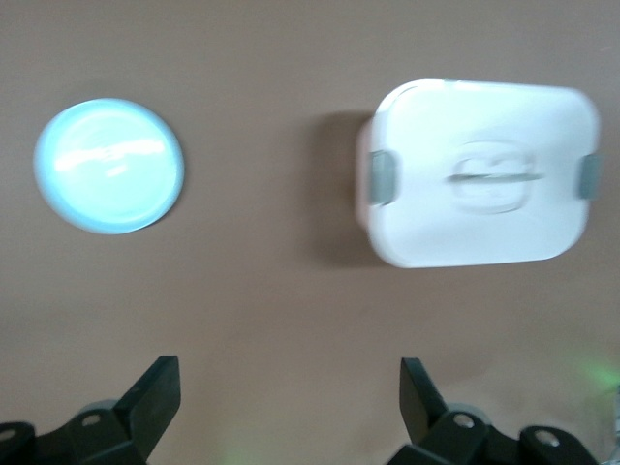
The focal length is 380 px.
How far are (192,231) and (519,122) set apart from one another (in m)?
0.490

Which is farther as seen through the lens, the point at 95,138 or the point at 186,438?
the point at 186,438

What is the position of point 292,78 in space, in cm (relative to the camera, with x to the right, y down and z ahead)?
(-3.2, -23.9, 56.7)

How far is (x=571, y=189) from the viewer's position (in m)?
0.527

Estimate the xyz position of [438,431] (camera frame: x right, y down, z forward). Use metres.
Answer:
(0.034, 0.053, 0.101)

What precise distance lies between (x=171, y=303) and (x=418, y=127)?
1.473 feet

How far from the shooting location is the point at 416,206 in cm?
48.2

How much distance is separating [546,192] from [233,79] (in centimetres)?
47.5

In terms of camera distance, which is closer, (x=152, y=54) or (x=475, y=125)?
(x=475, y=125)

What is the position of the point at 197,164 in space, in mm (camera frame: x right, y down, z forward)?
(-174, -109, 563)

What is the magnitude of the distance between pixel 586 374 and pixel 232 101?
2.956ft

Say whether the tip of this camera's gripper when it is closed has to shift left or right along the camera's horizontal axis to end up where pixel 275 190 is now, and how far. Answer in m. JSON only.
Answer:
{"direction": "left", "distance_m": 0.049}

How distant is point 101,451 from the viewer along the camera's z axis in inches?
3.42

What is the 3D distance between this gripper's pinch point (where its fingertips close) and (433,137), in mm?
395

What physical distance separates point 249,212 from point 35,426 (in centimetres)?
47.6

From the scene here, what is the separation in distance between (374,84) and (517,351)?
0.590 m

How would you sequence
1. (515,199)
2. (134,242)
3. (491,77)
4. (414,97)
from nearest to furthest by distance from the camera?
(414,97), (515,199), (134,242), (491,77)

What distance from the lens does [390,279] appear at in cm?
66.5

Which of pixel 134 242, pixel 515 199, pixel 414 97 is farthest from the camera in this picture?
pixel 134 242

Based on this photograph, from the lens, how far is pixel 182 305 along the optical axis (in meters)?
0.598

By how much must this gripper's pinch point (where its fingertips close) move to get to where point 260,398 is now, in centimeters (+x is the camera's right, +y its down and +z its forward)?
(-8.3, 22.2, 49.2)

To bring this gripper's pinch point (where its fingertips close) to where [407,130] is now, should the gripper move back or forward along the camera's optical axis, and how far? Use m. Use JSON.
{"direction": "forward", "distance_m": 0.297}

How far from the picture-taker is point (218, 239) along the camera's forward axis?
0.591m

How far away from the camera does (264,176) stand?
58.6cm

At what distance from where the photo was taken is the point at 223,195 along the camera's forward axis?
579mm

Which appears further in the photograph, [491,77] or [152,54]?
[491,77]

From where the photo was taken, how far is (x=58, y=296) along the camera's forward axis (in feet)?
1.831
